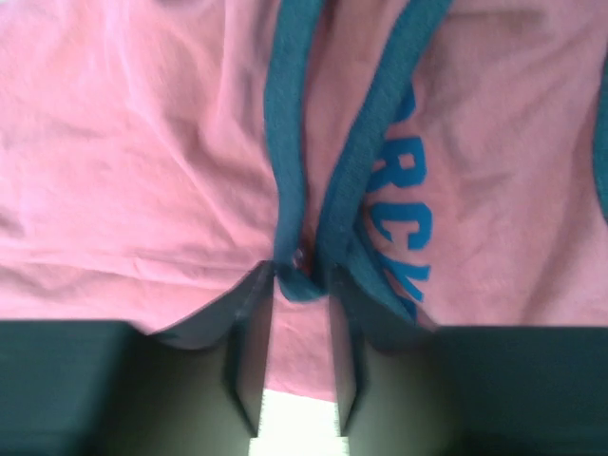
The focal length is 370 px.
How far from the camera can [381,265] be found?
0.162m

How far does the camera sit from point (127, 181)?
0.188 meters

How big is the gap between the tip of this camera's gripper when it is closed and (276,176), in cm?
3.9

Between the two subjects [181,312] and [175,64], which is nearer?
[175,64]

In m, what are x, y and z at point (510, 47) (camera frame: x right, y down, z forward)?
(0.071, -0.062, 0.128)

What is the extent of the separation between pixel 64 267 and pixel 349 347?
9.24 inches

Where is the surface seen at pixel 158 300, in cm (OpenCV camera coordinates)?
(-8.7, 4.3, 21.9)

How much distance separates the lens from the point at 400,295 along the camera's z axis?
6.48 inches

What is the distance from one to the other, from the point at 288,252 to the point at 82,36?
144 mm

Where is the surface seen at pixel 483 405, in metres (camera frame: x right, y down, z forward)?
(0.015, 0.015, 0.030)

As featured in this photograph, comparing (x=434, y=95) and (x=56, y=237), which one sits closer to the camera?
(x=434, y=95)

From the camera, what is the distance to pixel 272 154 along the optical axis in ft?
0.468

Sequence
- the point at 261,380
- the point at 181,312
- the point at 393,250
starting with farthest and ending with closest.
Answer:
the point at 181,312
the point at 393,250
the point at 261,380

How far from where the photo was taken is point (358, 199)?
0.462 ft

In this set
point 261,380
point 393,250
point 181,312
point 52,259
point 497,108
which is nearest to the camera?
point 261,380

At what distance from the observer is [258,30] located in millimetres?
128

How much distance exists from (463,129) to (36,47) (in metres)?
0.210

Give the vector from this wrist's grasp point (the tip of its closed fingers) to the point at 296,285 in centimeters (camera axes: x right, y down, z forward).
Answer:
(-0.1, 0.6, 0.5)

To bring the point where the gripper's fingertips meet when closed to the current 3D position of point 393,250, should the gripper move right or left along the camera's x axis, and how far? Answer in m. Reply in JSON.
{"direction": "right", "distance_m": 0.040}

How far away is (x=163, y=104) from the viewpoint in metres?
0.152

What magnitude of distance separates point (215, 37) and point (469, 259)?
13.2 cm

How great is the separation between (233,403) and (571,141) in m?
0.138

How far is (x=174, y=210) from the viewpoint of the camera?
18.5cm

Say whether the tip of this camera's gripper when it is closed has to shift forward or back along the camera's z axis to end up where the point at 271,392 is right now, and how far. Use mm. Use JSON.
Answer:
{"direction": "forward", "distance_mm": 63}

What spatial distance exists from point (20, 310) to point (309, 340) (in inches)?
8.53

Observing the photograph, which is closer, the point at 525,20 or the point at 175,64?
the point at 525,20

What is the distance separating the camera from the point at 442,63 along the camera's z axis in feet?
0.447
